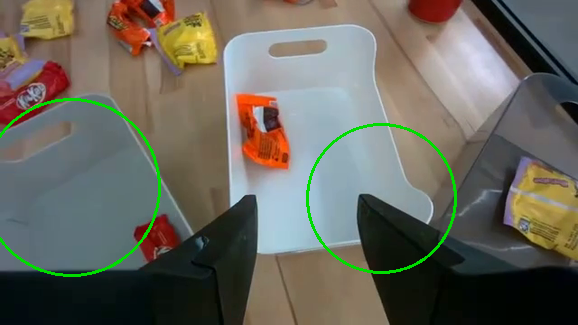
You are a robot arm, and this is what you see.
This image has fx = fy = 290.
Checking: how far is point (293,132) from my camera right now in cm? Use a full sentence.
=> Judging by eye, point (293,132) is 31.2 cm from the camera.
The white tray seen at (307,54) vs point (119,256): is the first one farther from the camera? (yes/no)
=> Yes.
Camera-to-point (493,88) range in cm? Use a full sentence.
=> From the lens, point (493,88) is about 34.4 cm away.
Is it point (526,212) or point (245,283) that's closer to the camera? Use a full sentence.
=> Of point (526,212) and point (245,283), the shallower in depth is point (245,283).
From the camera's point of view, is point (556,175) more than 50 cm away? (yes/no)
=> No.
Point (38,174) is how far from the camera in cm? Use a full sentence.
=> In this image, the depth of point (38,174) is roughly 26.1 cm.
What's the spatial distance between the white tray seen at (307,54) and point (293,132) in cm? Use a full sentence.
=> The actual distance between the white tray seen at (307,54) and point (293,132) is close to 8.1 cm.
